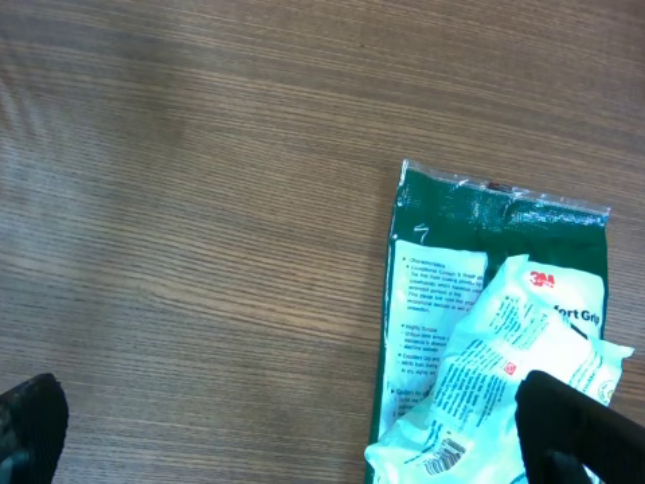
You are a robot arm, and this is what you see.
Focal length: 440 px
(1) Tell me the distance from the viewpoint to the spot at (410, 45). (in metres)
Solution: 0.274 metres
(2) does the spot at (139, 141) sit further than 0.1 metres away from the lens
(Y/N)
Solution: Y
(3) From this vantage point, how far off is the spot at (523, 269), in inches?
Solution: 9.7 inches
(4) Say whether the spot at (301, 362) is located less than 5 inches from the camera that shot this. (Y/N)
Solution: N
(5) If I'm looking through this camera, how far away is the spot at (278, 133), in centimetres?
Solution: 24.8 centimetres
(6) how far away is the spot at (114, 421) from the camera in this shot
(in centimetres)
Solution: 20.9 centimetres
